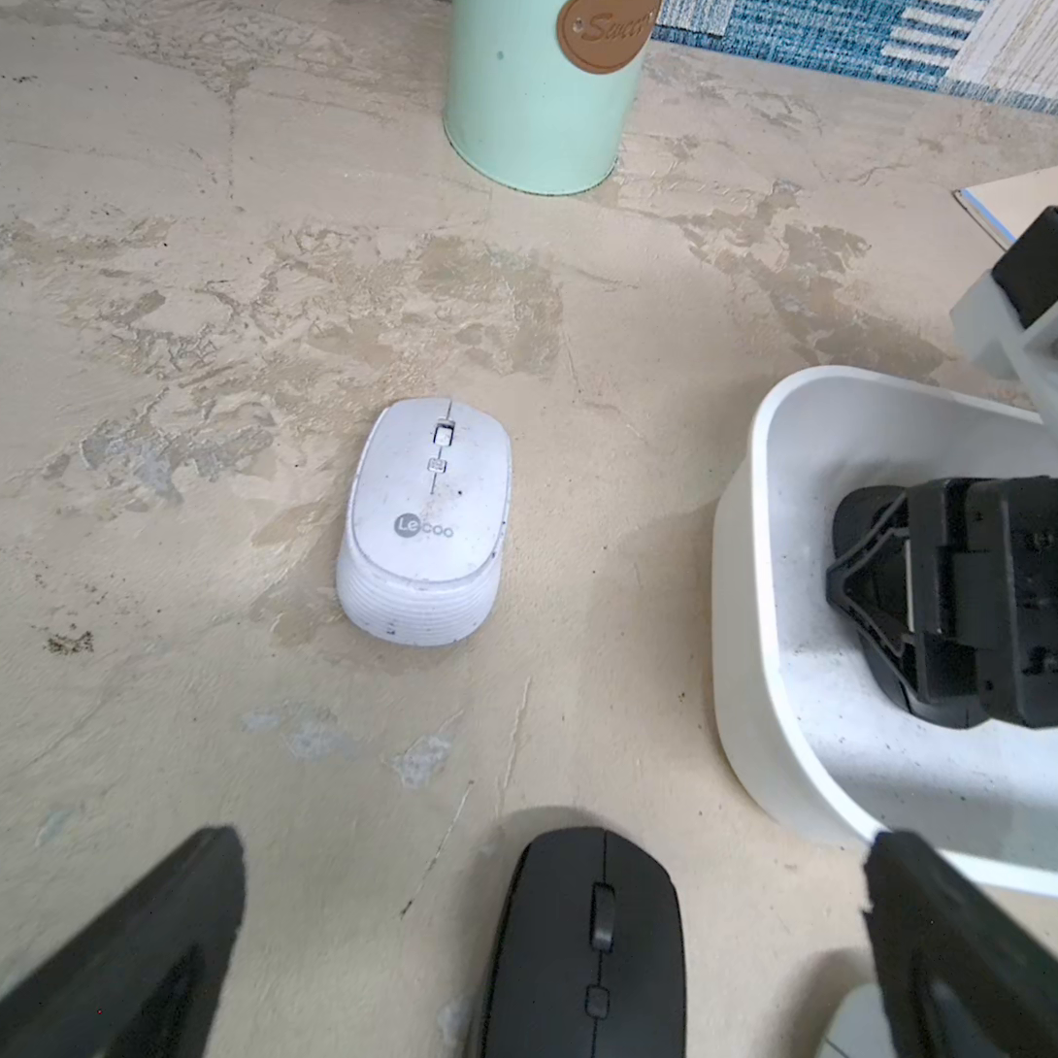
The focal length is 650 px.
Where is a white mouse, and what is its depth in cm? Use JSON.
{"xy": [432, 487], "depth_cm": 23.2}
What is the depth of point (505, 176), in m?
0.361
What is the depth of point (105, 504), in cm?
23.5
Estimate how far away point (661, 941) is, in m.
0.188
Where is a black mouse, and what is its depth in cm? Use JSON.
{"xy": [581, 1021], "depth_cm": 16.9}
